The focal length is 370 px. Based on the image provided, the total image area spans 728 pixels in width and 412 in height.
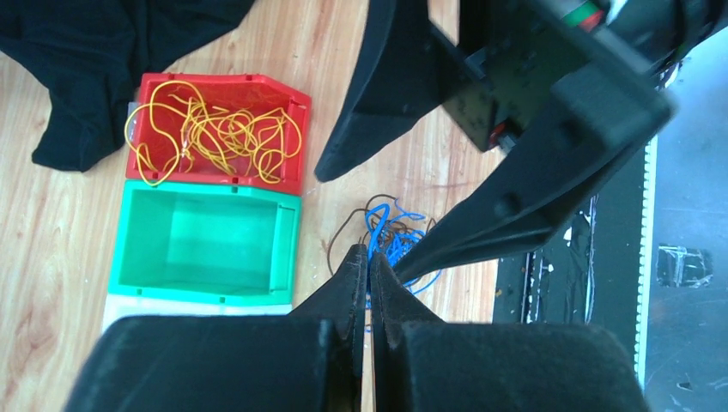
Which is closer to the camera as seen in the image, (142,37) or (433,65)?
(433,65)

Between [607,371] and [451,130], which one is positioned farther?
[451,130]

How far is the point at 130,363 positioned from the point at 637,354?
0.509m

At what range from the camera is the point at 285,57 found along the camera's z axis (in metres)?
0.479

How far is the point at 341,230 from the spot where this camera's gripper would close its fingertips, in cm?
30.0

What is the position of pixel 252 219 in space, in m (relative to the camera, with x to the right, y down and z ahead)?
(-0.144, 0.012, 0.455)

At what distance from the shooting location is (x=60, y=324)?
18.06 inches

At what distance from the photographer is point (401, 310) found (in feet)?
0.277

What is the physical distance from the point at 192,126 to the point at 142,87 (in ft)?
0.209

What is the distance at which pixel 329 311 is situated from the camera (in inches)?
3.29

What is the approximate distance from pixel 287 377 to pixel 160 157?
0.459 metres

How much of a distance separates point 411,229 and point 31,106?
1.763ft

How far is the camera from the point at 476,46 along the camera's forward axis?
152mm

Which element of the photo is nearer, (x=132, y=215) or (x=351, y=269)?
(x=351, y=269)

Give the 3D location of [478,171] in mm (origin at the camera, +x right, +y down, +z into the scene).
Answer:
(129, -46, 444)

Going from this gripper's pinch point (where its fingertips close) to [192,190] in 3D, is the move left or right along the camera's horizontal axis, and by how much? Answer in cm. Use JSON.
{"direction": "left", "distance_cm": 18.4}

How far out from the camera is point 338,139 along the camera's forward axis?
17.8cm

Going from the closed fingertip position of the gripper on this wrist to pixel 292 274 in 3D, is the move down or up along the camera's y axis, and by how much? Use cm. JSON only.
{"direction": "down", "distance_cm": 5.3}

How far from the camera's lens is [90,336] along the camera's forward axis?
45.4cm

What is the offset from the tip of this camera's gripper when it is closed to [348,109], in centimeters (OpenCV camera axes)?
(-0.9, -6.4, 1.9)

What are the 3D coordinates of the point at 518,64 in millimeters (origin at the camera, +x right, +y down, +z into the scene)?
(49, -48, 122)

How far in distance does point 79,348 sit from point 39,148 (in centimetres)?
26.3

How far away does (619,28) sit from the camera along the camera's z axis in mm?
100

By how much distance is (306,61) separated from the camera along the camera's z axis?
0.477 m

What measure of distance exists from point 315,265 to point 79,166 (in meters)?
0.330

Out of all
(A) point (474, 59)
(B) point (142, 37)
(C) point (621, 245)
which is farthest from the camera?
(B) point (142, 37)

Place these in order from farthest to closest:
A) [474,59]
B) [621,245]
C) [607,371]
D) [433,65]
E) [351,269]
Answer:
[621,245]
[433,65]
[474,59]
[351,269]
[607,371]
